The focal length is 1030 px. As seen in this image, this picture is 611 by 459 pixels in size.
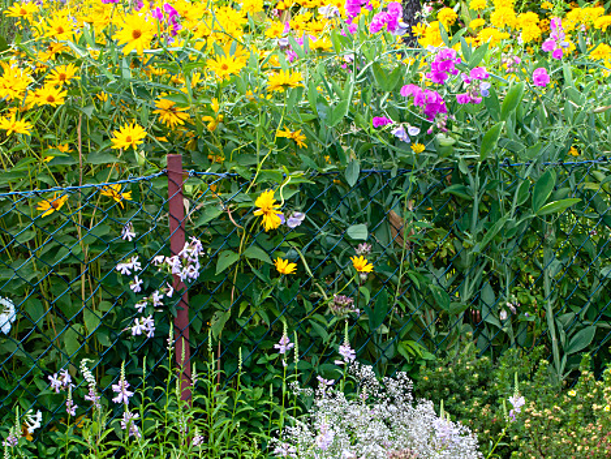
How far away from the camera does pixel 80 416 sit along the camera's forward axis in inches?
127

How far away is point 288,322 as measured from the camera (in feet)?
11.4

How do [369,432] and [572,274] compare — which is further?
[572,274]

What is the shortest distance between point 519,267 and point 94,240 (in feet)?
4.89

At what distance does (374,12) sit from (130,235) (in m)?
1.49

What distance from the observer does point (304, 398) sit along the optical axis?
3.35 meters

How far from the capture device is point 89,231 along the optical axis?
325cm

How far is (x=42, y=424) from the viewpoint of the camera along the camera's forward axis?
10.7ft

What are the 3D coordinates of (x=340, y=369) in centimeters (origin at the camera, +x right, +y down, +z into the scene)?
(12, 47, 342)

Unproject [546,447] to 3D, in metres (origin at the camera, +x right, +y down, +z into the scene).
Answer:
(0.76, 0.69, 3.21)

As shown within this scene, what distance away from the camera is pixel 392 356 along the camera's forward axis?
3582mm

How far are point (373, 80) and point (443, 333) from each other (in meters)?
0.92

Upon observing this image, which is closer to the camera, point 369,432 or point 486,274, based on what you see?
point 369,432

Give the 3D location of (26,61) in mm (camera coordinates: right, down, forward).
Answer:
(-900, -537, 3415)

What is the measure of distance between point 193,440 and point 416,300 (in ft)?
3.17

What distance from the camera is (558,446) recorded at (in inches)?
125

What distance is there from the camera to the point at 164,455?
10.3ft

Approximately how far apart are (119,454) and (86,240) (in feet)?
2.35

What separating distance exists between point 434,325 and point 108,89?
137 centimetres

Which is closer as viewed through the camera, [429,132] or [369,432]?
[369,432]

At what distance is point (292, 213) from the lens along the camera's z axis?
3.37 metres
